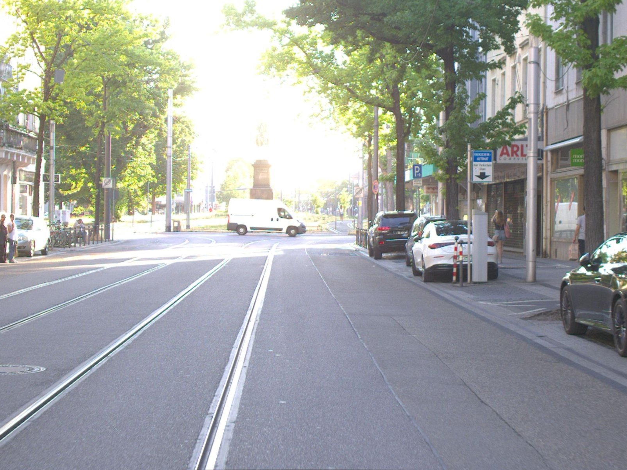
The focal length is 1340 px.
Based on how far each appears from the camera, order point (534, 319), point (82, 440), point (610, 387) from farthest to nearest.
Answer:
point (534, 319), point (610, 387), point (82, 440)

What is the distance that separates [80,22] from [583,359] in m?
40.7

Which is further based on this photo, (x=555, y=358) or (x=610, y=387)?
(x=555, y=358)

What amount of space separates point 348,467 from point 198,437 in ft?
4.59

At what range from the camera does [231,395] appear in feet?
36.8

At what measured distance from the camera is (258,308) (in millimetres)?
21651

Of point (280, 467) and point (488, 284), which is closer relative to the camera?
point (280, 467)

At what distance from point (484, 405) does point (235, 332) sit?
6671mm

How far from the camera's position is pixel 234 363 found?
1374 centimetres

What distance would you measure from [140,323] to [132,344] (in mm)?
3093

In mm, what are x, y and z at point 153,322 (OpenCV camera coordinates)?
(-2228, 1209, 18693)

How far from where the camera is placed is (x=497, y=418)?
1046 centimetres

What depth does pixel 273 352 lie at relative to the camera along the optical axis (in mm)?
14744

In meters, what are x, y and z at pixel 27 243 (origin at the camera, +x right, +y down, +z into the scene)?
(-9.22, 0.28, 43.10)

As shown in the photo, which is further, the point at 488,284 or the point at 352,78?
the point at 352,78

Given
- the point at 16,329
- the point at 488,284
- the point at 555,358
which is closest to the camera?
the point at 555,358

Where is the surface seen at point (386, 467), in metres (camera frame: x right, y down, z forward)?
(0.45, 1.41, 8.18)

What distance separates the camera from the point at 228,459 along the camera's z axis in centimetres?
833

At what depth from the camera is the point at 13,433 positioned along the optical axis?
897 centimetres

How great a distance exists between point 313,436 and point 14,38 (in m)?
61.0

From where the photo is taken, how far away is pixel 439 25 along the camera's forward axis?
3600 cm

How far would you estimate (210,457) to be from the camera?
8.45 metres

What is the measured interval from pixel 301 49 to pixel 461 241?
27.1 m
